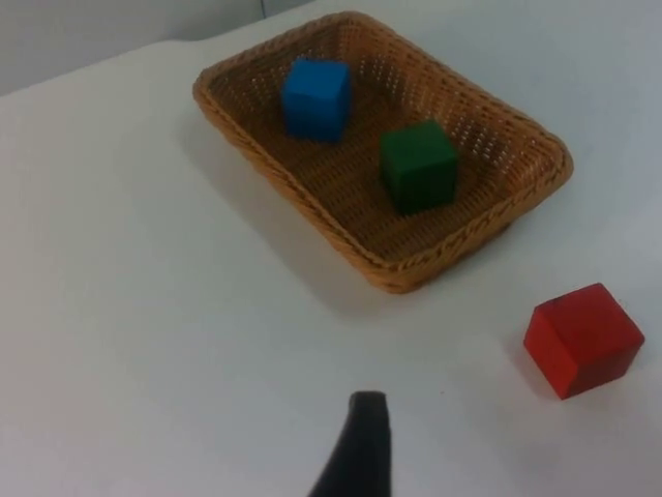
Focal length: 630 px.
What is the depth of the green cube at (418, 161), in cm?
50.9
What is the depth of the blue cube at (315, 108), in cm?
55.7
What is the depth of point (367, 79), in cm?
62.5
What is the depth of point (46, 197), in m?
0.574
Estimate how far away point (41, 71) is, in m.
0.681
